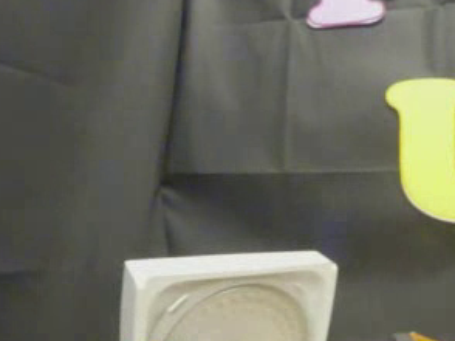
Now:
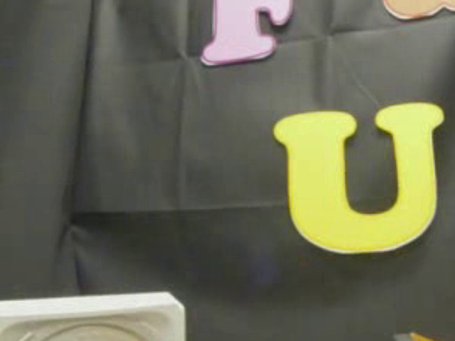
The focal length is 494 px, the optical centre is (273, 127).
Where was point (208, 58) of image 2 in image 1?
[314, 20]
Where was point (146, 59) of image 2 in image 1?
[247, 19]
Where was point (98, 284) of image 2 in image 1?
[188, 248]
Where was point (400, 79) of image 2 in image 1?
out of view
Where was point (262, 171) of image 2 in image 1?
[371, 136]
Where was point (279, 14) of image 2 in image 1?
out of view
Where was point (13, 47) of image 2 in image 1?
out of view
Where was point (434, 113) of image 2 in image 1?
out of view
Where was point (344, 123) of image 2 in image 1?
out of view
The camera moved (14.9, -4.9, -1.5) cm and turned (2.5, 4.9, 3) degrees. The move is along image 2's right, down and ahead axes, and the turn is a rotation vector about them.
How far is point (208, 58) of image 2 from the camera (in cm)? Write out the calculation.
Same point in image 1: (314, 20)
Lens distortion: too large to triangulate
Depth by eye ≈ 120.1 cm
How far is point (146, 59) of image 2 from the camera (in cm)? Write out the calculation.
Same point in image 1: (247, 19)
Lens distortion: too large to triangulate
Depth by eye ≈ 126.1 cm
